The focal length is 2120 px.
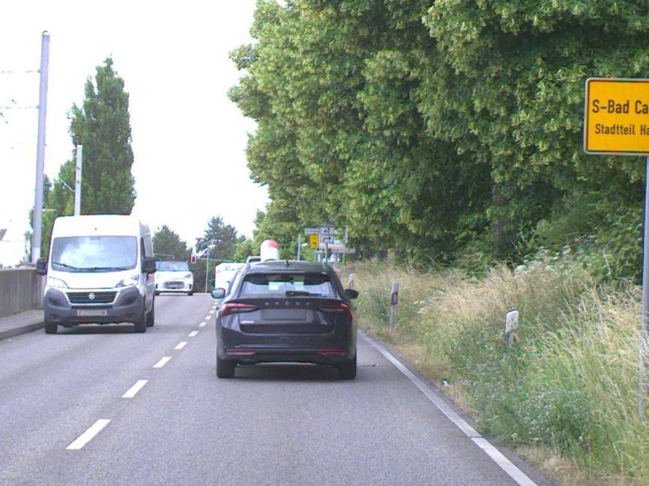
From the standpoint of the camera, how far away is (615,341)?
18.5m

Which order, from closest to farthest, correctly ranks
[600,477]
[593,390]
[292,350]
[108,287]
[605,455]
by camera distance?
[600,477], [605,455], [593,390], [292,350], [108,287]

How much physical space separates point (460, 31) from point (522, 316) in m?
5.71

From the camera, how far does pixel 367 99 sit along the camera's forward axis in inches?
1514

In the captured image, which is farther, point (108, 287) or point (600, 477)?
point (108, 287)

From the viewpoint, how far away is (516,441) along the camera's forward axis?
1775 cm

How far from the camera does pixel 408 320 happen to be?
42.3m

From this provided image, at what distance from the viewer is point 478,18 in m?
22.1

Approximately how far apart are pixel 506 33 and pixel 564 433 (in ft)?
20.6

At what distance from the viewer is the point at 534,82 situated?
896 inches

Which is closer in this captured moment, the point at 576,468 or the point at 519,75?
the point at 576,468

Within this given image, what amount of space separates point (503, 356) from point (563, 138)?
7.86ft

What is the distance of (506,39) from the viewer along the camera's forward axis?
2230 centimetres

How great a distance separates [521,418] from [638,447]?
234 centimetres

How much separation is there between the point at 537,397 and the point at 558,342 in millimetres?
3628

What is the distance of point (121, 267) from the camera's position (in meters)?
44.0

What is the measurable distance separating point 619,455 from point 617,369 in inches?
80.0

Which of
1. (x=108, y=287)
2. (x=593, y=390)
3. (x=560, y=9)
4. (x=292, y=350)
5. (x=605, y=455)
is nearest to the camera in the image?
(x=605, y=455)

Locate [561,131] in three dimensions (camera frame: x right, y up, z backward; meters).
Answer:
(2.50, 1.17, -22.42)

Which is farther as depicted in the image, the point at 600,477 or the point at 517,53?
the point at 517,53

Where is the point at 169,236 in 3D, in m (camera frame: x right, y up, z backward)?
(-3.57, 0.15, -48.97)

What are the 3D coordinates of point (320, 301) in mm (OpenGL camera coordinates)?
(-42, -694, -25155)

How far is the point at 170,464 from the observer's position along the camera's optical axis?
15810 millimetres
